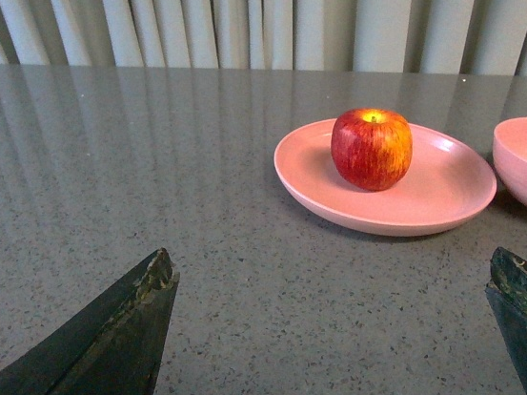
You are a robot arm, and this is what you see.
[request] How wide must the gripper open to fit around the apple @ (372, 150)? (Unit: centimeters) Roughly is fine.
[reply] 7 cm.
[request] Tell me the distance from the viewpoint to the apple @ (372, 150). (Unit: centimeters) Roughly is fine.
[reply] 31 cm.
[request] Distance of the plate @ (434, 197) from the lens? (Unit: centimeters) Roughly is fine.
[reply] 33 cm.
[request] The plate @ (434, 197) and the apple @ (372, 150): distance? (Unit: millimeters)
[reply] 76 mm.
